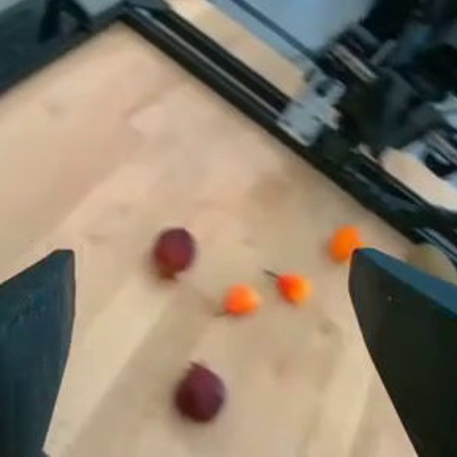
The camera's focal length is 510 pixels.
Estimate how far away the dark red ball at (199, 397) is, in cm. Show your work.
True span ≈ 4.3 cm
Opposite edges: (189, 417), (212, 372)
Span in pixels = √((212 - 189)² + (417 - 372)²) = 51 px
Distance from the camera = focal length · true span / span in pixels = 510 · 4.3 / 51 = 43.0 cm
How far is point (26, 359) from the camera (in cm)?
7.8
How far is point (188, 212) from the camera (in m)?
0.608
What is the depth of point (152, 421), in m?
0.459
